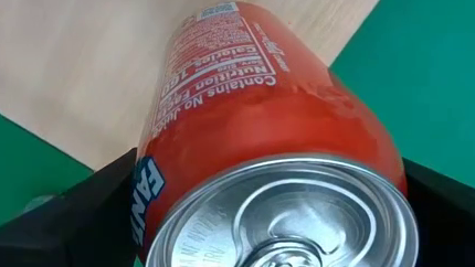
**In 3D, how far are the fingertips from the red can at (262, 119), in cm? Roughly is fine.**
5 cm.

